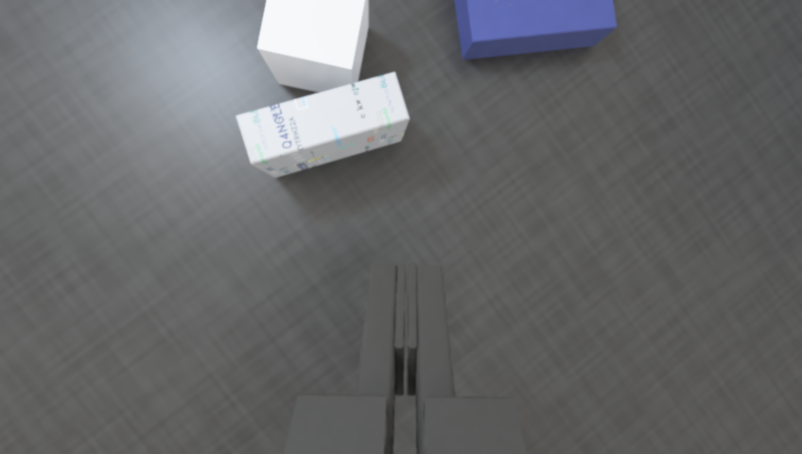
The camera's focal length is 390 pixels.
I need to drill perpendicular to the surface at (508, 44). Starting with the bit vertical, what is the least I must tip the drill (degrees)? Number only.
90

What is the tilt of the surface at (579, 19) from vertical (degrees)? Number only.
90

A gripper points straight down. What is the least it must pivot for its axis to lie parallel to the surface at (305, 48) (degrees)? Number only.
90

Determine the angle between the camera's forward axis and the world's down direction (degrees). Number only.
5

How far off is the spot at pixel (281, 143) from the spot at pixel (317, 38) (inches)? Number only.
2.2

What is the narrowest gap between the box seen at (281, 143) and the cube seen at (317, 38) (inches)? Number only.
0.3

